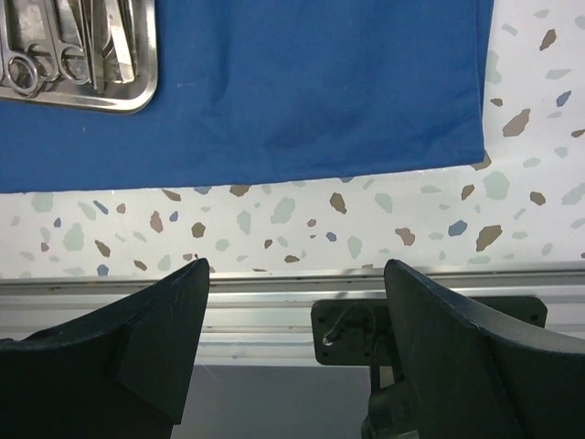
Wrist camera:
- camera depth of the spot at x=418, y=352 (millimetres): 108
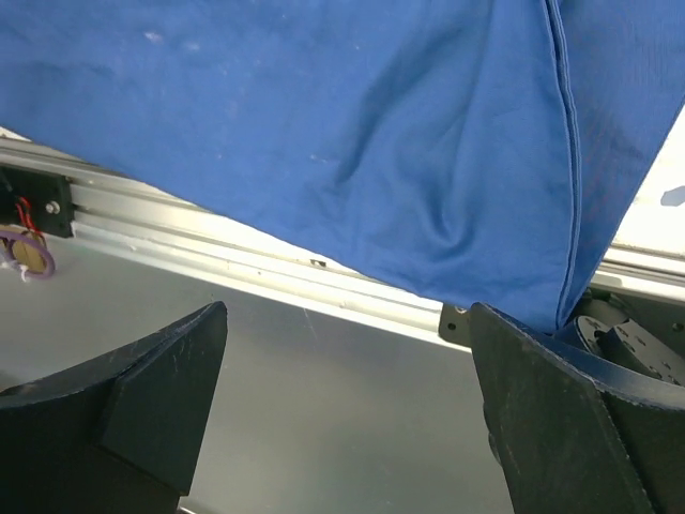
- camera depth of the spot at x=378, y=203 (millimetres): 327
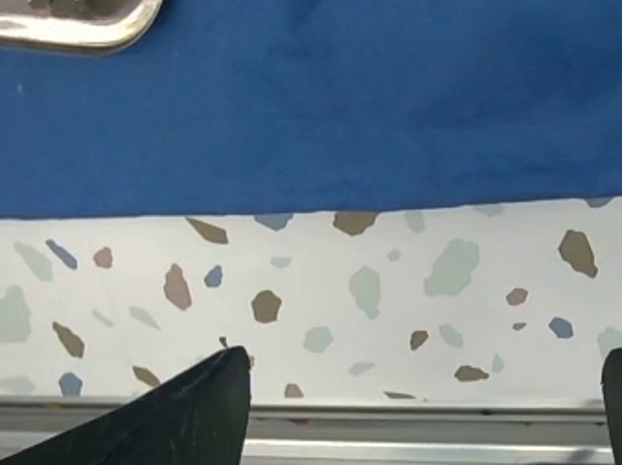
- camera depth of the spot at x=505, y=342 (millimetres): 270
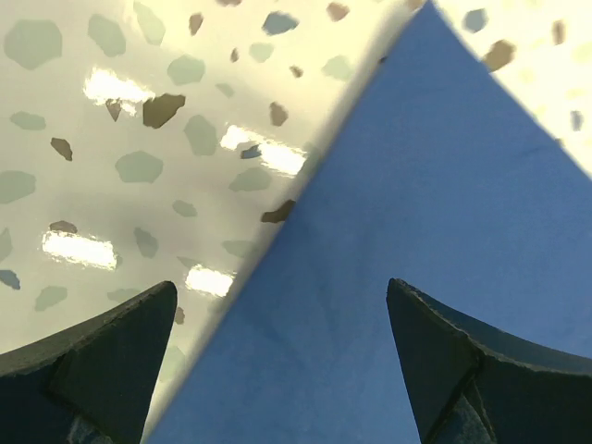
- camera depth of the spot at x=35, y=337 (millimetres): 166
